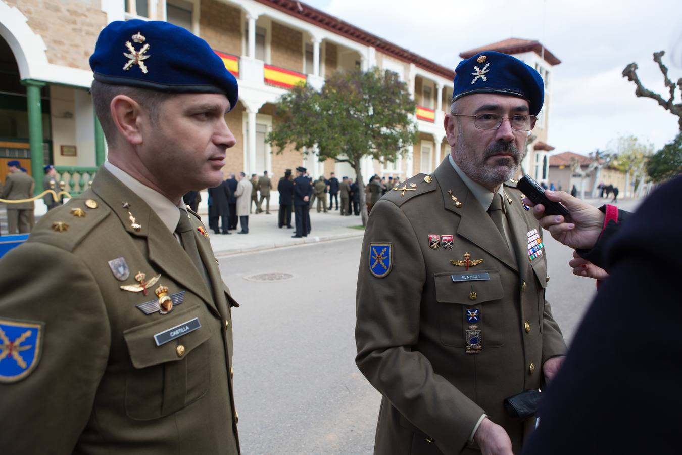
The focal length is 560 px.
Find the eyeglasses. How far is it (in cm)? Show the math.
Position in the image: (498, 119)
Edge pixels: (453, 115), (535, 123)
Size in the image = sqrt((535 - 453)^2 + (123 - 115)^2) = 82 px
Actual size: about 14.2 cm
Distance from the camera = focal length * actual size / size in the image = 560 * 14.2 / 82 = 97.0 cm
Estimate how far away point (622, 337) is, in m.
0.67
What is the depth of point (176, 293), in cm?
85.0
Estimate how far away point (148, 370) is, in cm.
82.7
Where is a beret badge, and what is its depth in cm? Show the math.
Position in the image: (136, 54)
Edge pixels: (138, 31), (142, 72)
Size in the image = sqrt((142 - 138)^2 + (72 - 31)^2) = 41 px
Actual size: about 6.1 cm
Distance from the camera = focal length * actual size / size in the image = 560 * 6.1 / 41 = 83.3 cm
